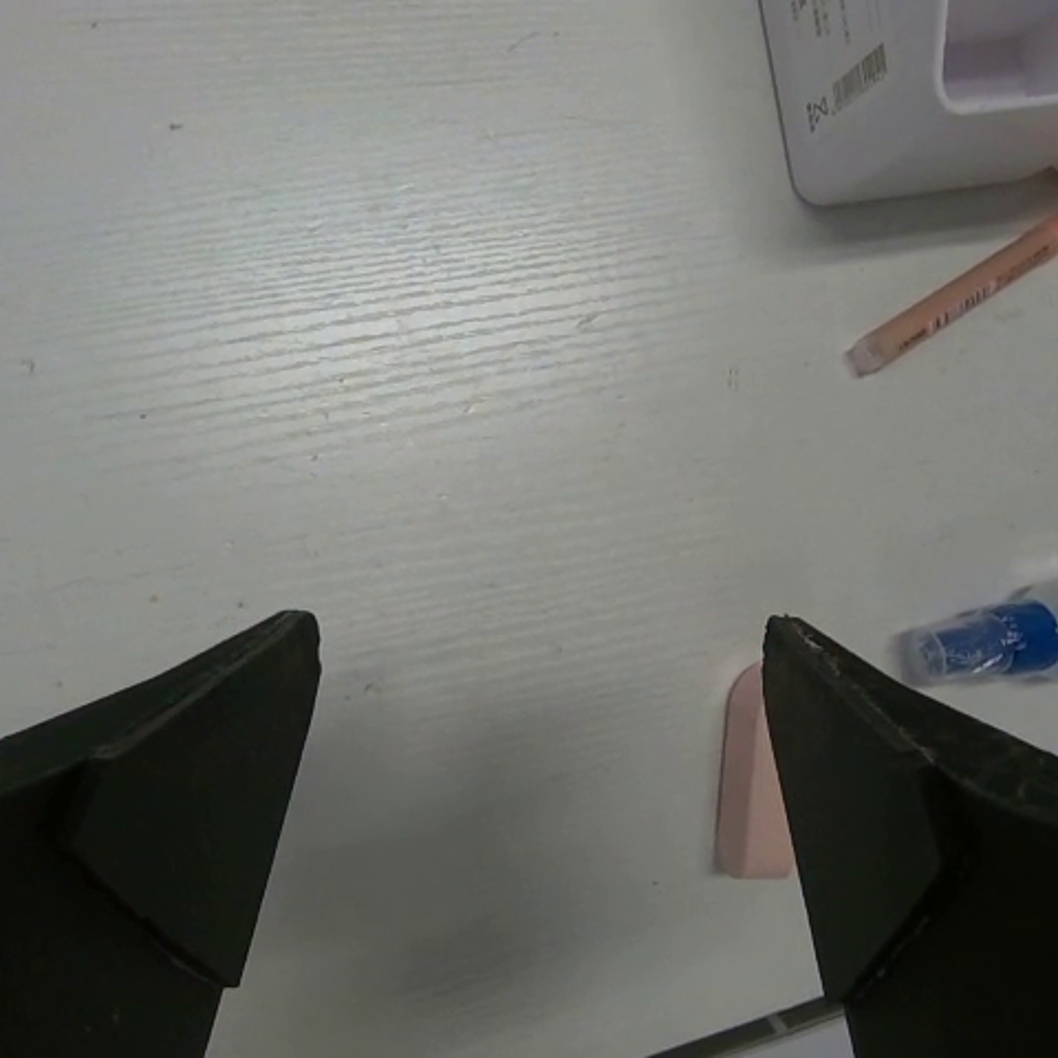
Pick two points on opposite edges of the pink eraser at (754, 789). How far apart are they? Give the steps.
True span ~ 6.2 cm
Edge pixels: (754, 666), (754, 878)
Apparent span = 878 - 666 = 212 px
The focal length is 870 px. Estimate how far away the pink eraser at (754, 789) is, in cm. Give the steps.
Depth = focal length * true span / apparent span = 870 * 6.2 / 212 = 25.4 cm
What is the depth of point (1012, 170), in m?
0.271
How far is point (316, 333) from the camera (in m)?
0.240
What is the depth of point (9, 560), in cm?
22.4
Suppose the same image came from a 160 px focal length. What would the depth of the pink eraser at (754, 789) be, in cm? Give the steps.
Depth = focal length * true span / apparent span = 160 * 6.2 / 212 = 4.7 cm
